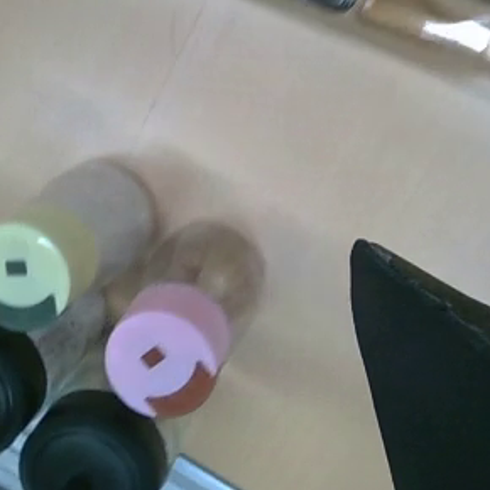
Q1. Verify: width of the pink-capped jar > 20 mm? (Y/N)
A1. Y

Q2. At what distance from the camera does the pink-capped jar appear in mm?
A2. 262 mm

